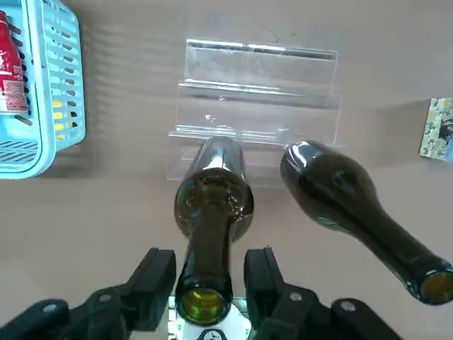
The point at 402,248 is 0.412 m above the work surface.
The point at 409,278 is 0.432 m above the work surface.
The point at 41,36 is 0.167 m above the work surface.
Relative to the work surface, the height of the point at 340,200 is 0.328 m.
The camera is 0.576 m above the work surface.
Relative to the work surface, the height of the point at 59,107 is 0.103 m.
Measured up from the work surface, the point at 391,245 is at 0.403 m.
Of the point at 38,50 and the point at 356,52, the point at 356,52 is lower.
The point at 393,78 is 0.000 m above the work surface.
